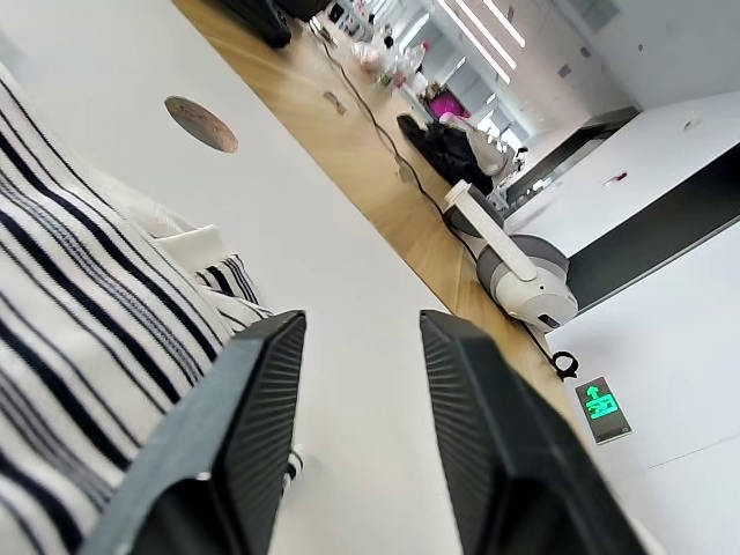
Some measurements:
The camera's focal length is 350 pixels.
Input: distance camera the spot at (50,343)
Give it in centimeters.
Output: 9.5 cm
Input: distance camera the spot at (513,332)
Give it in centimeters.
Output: 49.3 cm
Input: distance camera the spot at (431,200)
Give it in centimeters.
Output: 63.9 cm
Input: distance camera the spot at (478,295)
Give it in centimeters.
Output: 47.5 cm
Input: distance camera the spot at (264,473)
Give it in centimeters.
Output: 6.8 cm
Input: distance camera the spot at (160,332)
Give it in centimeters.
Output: 11.6 cm
